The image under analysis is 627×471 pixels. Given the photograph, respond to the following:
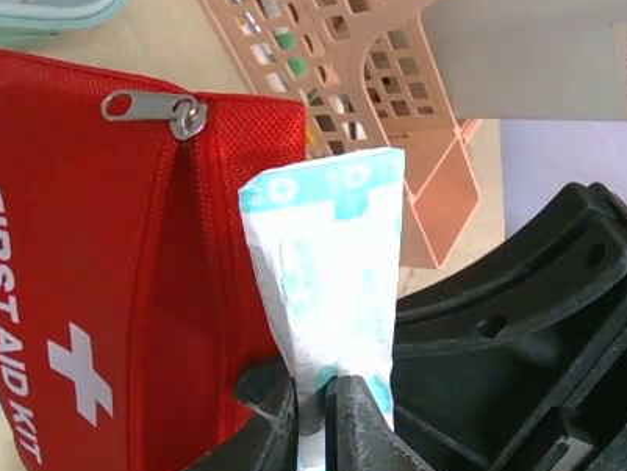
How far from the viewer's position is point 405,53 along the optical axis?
0.47 meters

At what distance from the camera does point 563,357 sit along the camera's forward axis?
0.574 feet

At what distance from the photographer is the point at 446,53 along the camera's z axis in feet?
1.53

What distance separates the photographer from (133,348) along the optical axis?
0.632 feet

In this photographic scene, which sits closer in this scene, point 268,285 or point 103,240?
point 268,285

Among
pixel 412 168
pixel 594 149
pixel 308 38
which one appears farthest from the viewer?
pixel 594 149

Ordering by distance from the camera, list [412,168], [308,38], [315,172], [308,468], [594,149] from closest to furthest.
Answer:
1. [315,172]
2. [308,468]
3. [308,38]
4. [412,168]
5. [594,149]

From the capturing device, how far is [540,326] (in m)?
0.17

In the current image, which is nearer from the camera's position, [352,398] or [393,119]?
[352,398]

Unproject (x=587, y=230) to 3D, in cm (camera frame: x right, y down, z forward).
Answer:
(7.8, -0.1, 18.6)

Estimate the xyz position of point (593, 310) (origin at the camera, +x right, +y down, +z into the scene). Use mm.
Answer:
(73, 20, 170)

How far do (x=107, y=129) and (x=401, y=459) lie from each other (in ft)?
0.39

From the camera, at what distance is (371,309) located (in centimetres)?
13.9

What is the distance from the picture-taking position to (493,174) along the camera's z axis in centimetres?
75.0

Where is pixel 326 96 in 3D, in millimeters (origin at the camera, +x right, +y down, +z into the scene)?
(9, -87, 429)

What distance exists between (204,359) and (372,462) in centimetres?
11.2

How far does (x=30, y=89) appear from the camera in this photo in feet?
0.61

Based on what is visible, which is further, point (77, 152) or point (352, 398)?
point (77, 152)

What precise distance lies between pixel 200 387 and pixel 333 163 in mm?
105

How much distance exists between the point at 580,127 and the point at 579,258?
63.2 centimetres

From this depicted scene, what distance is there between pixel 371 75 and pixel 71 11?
27.2 cm

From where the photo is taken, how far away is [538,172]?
79.2 centimetres

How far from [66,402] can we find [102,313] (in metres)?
0.05
